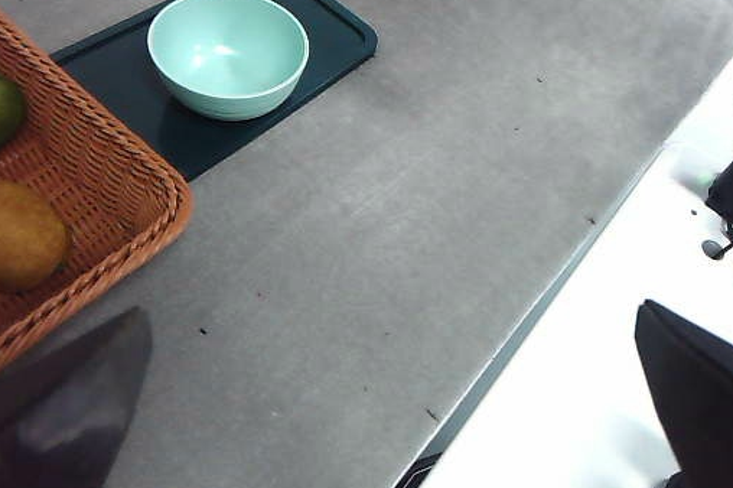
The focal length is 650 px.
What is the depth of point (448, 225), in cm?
51.8
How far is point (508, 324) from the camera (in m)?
0.478
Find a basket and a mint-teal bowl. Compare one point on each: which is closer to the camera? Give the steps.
Basket: at (123, 202), depth ≈ 44.5 cm
Mint-teal bowl: at (227, 48), depth ≈ 56.8 cm
Comparison: 44.5 < 56.8
Closer: basket
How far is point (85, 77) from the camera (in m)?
0.534
